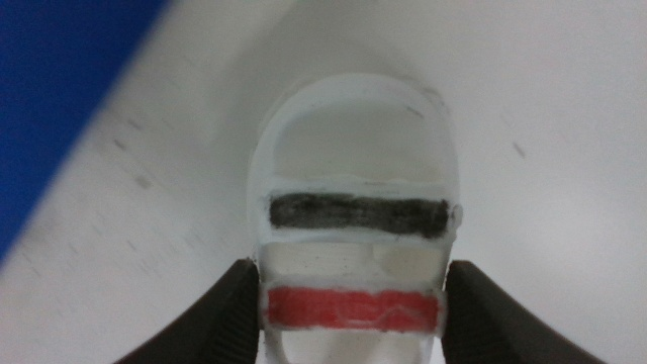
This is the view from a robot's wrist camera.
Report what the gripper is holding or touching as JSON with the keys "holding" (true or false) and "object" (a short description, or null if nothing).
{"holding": true, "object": "pale object with a black stripe and a red stripe"}
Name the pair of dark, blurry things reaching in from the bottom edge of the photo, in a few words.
gripper fingers
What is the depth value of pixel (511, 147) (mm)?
144 mm
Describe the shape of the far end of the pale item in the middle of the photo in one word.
rounded
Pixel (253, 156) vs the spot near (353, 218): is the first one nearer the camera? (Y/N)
N
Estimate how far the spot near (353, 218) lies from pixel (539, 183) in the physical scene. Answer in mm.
80 mm
